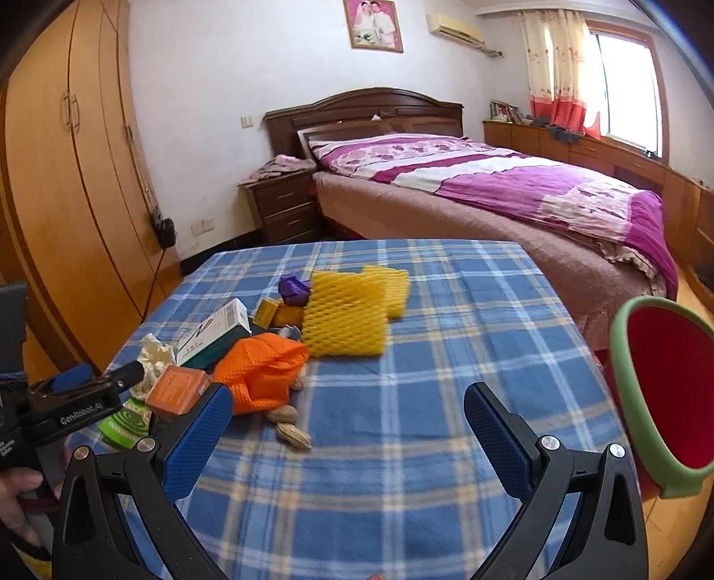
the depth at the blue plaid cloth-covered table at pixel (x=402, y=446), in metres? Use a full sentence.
Looking through the camera, the blue plaid cloth-covered table at pixel (x=402, y=446) is about 0.169 metres away.
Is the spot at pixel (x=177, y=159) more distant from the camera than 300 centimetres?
no
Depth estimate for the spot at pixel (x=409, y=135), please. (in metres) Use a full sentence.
The range from the camera to the spot at pixel (x=409, y=135) is 1.977 metres.
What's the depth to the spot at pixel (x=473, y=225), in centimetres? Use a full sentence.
The camera is separated from the spot at pixel (x=473, y=225) by 78.0 centimetres.
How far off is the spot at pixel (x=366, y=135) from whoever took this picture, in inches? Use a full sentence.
The distance between the lens and the spot at pixel (x=366, y=135) is 74.8 inches.
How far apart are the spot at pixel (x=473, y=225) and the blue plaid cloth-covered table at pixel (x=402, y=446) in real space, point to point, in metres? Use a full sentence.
The distance of the spot at pixel (x=473, y=225) from the blue plaid cloth-covered table at pixel (x=402, y=446) is about 0.783 metres.
